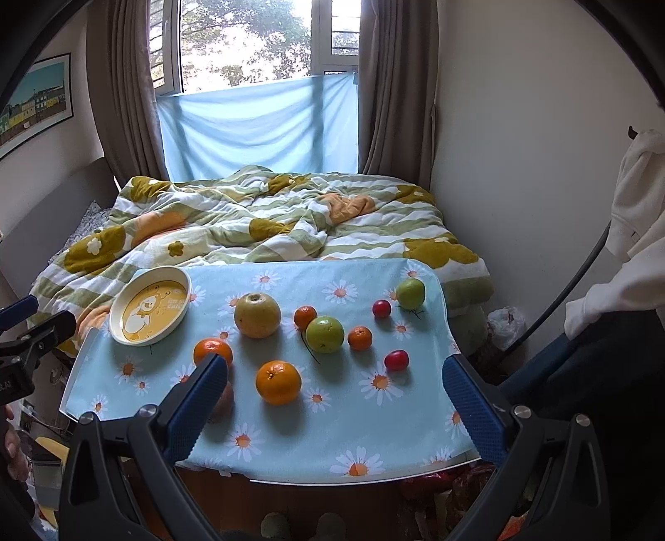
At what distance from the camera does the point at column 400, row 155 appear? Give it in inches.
53.9 inches
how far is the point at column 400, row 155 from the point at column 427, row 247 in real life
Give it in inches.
37.5 inches
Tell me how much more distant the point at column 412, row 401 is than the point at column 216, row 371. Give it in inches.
8.3 inches
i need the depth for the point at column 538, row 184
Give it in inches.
21.4 inches
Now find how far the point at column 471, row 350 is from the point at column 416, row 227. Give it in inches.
18.9 inches
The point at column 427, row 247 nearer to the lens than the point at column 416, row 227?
yes
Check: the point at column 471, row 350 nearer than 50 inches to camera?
yes
